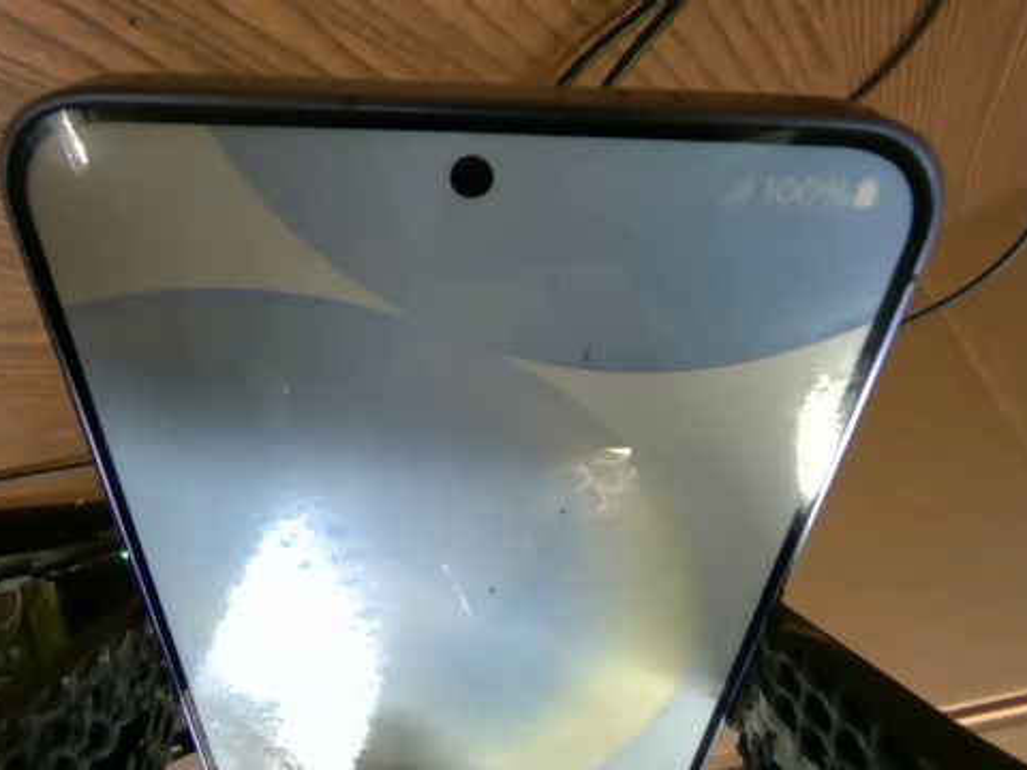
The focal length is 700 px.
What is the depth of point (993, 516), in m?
0.66
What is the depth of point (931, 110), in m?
0.40
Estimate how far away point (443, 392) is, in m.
0.07
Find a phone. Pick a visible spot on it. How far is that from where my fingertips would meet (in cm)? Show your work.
Where the fingertips would meet: at (463, 632), depth ≈ 9.5 cm
Phone: at (469, 471), depth ≈ 7.4 cm
Forward = object depth - fingertip depth = 7.4 - 9.5 = -2.1 cm
Right of the fingertips ≈ 0.1 cm
Down from the fingertips ≈ -2.5 cm
Distance = sqrt(forward^2 + right^2 + down^2) = sqrt((-2.1)^2 + 0.1^2 + (-2.5)^2) = 3.3 cm
